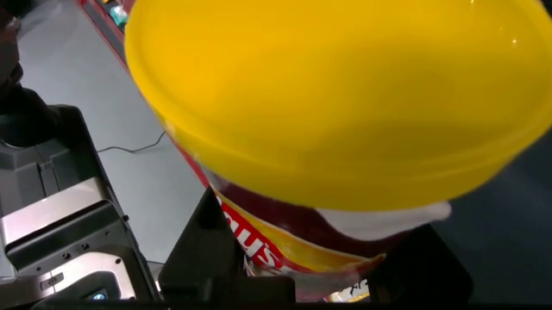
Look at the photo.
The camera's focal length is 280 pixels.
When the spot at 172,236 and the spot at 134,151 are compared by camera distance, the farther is the spot at 134,151.
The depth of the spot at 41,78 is 179 cm.
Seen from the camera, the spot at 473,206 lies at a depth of 23 cm.
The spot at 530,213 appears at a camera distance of 23 cm.
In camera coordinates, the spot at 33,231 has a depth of 40 cm.
